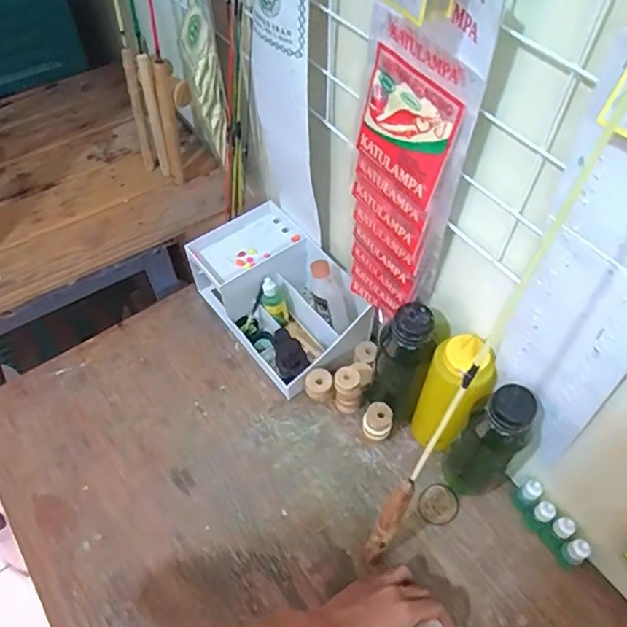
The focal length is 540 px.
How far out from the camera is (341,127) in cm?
58.4

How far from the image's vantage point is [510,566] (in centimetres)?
59.4

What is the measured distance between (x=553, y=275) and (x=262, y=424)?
407 mm

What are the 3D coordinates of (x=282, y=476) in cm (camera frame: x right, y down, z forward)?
(-3.7, 19.6, 65.2)

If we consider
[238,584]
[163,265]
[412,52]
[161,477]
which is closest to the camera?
[412,52]

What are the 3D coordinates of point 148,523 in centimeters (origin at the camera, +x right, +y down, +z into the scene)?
(-18.8, 23.9, 61.8)

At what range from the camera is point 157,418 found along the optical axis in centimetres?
69.4

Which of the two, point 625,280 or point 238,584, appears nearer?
point 625,280

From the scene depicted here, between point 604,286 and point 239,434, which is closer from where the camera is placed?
point 604,286

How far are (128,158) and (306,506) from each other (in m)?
0.589

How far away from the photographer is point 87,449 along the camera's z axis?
65.9cm

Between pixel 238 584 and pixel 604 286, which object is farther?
pixel 238 584

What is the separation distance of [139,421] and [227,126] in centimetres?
39.4

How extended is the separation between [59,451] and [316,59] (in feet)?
1.802

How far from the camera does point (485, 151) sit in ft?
1.384

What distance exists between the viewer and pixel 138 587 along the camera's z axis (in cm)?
58.7

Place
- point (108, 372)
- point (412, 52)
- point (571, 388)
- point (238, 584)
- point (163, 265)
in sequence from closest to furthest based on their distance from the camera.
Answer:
point (412, 52), point (571, 388), point (238, 584), point (108, 372), point (163, 265)

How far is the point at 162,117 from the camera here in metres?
0.762

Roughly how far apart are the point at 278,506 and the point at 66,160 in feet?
2.057

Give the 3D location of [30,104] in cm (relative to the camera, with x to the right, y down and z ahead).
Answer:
(-47.8, -35.2, 91.4)

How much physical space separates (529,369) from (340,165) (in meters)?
0.316

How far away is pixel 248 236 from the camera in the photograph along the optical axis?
0.760m

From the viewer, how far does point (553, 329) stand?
0.438m
